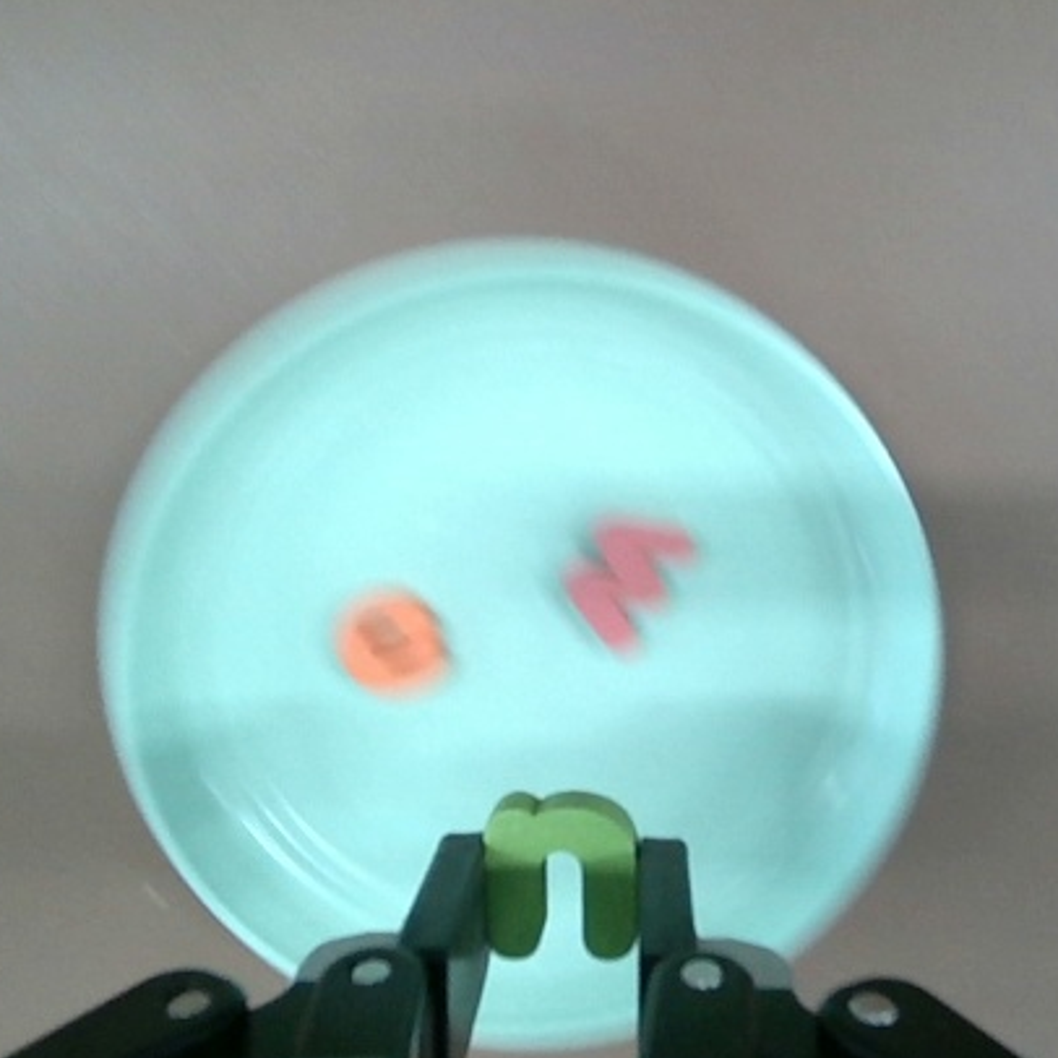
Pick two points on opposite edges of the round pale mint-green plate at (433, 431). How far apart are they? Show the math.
Actual size ~ 19.6 cm
Opposite edges: (101, 617), (935, 586)
Apparent size = sqrt((935 - 101)**2 + (617 - 586)**2) = 835 px
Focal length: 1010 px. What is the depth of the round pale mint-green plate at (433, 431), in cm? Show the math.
Depth = focal length * actual size / apparent size = 1010 * 19.6 / 835 = 23.7 cm
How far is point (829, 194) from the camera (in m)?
0.253
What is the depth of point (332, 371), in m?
0.237
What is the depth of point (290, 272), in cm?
24.5
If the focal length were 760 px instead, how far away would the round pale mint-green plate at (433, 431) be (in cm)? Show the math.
Depth = focal length * actual size / apparent size = 760 * 19.6 / 835 = 17.8 cm
